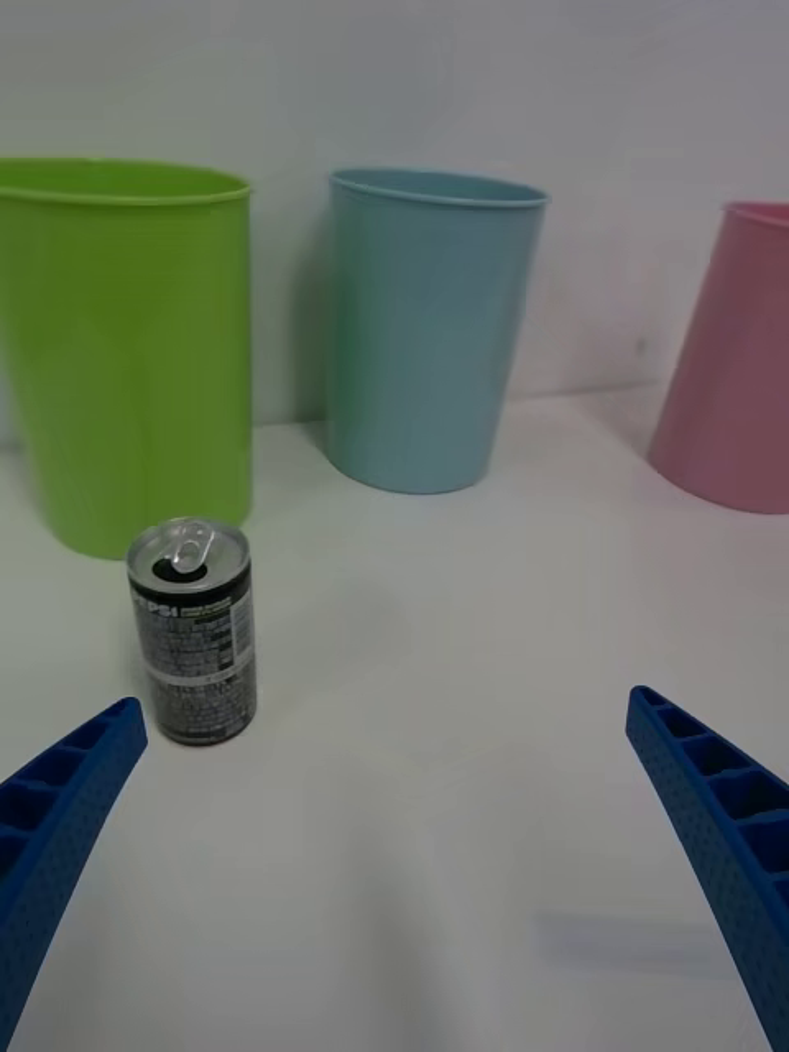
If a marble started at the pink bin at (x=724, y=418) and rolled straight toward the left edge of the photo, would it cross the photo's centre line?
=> yes
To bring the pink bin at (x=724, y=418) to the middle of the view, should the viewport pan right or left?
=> right
